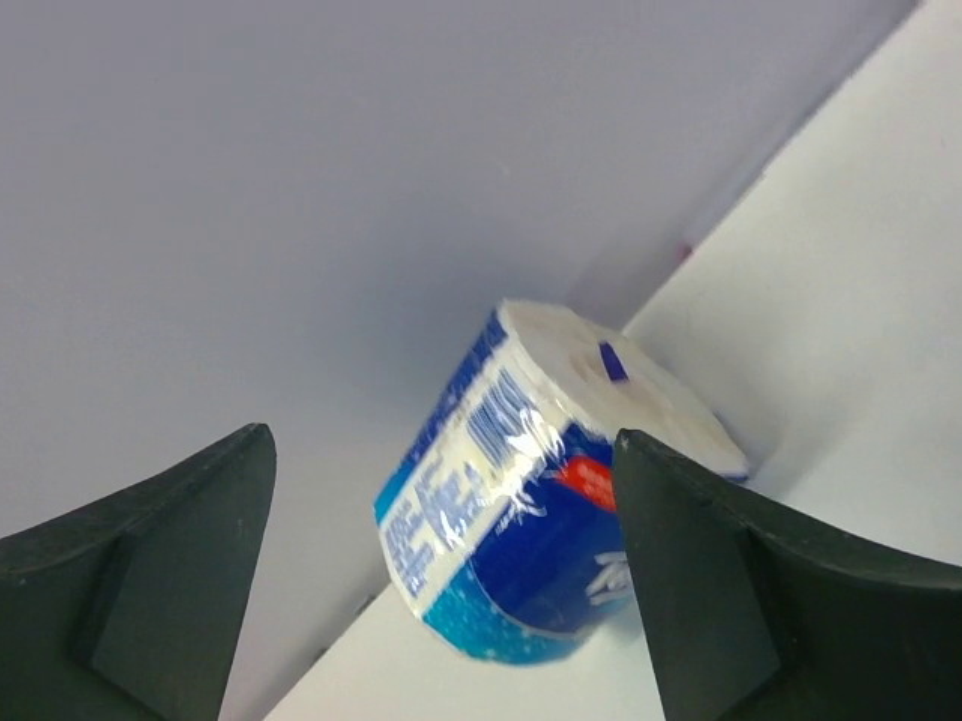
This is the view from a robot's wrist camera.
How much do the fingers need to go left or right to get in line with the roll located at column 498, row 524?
Around 0.018m right.
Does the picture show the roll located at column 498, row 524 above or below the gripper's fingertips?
The roll located at column 498, row 524 appears below the gripper's fingertips in the picture.
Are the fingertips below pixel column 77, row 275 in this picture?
Yes.
